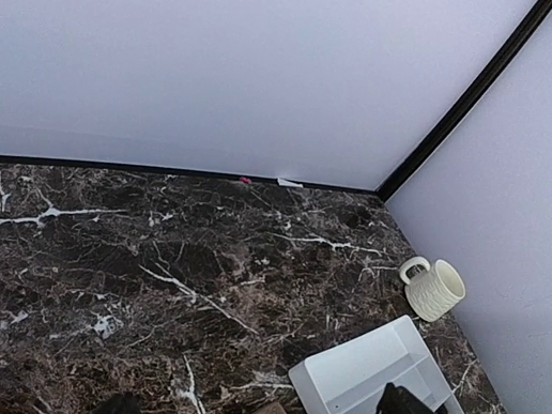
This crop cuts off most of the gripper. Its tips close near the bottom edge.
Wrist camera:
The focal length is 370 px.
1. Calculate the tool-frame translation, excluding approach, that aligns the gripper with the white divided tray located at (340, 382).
116 mm to the right and 300 mm down.
